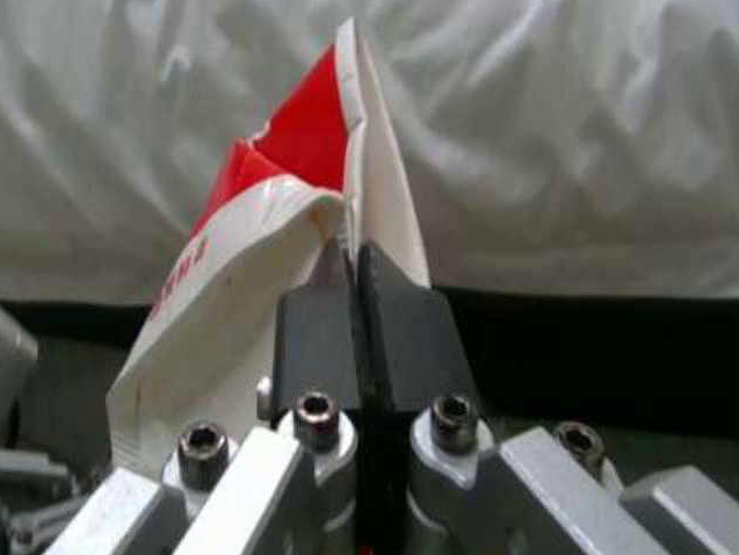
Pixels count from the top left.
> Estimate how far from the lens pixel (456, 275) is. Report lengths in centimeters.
About 47.9 cm
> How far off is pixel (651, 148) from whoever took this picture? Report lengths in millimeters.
About 429 mm
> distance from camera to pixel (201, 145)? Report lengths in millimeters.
About 415 mm
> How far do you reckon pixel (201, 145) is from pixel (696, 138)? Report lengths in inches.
About 14.1 in
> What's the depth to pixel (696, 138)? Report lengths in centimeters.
About 42.7 cm
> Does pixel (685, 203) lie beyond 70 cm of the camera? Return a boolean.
False
